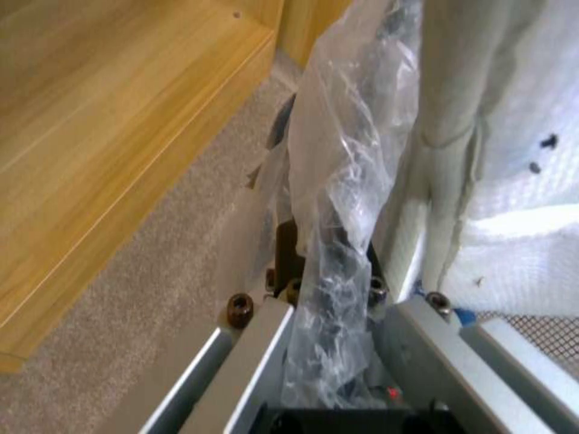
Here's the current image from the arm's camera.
depth reading for the point at (x=565, y=401)	6.0 cm
distance from camera to the bag seen at (x=332, y=199)	9.9 cm
the point at (x=99, y=220) depth (from camera)	38.5 cm
